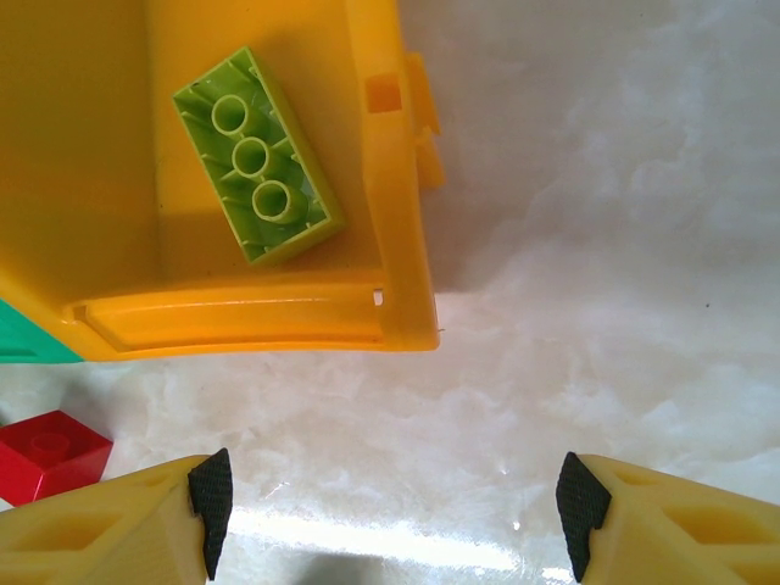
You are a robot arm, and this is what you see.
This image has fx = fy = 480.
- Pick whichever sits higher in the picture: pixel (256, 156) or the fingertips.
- pixel (256, 156)
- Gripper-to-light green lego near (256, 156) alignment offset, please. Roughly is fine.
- 0.04m left and 0.05m up
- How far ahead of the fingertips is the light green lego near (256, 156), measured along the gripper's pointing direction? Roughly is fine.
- about 0.10m
